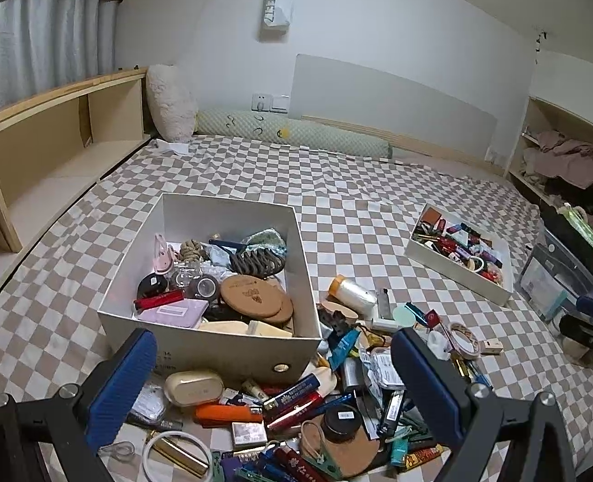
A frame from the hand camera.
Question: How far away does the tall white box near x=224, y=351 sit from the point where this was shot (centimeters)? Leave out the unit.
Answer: 29.7

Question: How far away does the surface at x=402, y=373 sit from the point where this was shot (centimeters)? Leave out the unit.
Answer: 9.6

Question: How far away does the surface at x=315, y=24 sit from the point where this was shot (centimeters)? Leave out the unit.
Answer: 97.6

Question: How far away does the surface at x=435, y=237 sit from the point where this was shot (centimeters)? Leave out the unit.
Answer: 70.0

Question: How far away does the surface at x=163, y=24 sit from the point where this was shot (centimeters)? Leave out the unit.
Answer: 90.0

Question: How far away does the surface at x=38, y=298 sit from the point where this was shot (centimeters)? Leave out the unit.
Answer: 32.7

